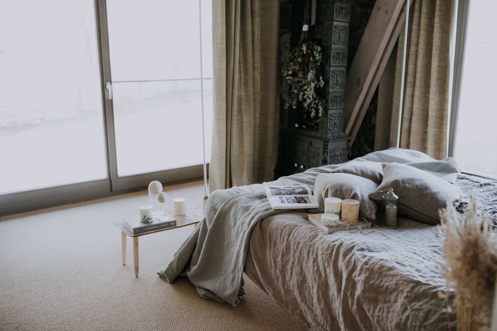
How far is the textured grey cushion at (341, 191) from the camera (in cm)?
208.2
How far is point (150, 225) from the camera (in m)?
2.424
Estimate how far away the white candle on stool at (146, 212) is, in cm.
246.7
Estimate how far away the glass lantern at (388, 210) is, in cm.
196.7
